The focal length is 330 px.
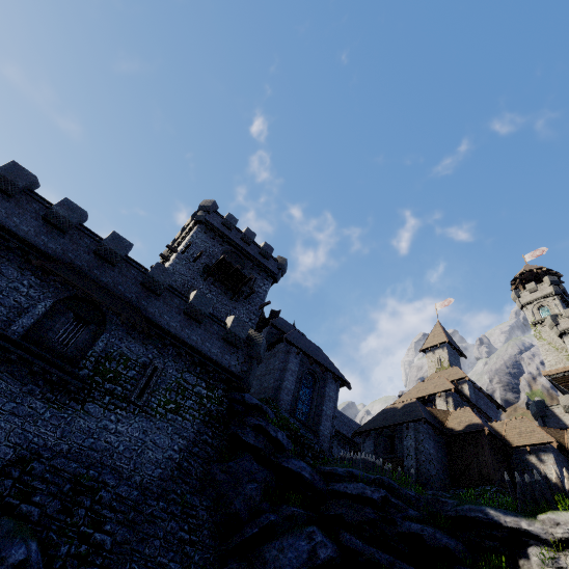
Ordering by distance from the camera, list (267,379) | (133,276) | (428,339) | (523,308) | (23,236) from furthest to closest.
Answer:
(523,308) > (428,339) > (267,379) > (133,276) > (23,236)

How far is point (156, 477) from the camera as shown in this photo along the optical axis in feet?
51.4

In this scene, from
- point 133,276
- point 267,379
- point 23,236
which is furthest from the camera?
point 267,379

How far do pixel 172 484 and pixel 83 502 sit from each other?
3.91 meters

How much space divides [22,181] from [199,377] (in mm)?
14259

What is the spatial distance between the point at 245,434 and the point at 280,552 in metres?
5.45

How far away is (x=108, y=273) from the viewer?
60.0 feet

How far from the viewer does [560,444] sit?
24.2 metres

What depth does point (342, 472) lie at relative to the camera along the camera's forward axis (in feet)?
60.5

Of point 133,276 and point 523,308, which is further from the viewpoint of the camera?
point 523,308

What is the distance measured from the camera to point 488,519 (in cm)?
1645

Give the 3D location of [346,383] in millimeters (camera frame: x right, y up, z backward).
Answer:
(4837, -7922, -26789)

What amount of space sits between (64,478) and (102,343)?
594cm

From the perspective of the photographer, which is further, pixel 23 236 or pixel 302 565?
pixel 23 236

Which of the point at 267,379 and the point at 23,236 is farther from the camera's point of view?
the point at 267,379

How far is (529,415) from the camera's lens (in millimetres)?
79587

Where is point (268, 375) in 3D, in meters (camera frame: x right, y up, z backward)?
(-1.24, -6.54, -23.91)

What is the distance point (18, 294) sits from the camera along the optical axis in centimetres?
1535

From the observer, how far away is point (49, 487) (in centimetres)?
1279

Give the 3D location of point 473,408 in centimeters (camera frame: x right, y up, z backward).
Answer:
(1813, -1196, -3282)

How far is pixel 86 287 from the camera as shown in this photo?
652 inches

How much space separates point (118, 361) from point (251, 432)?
8116 millimetres

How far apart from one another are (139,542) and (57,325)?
10.5 metres
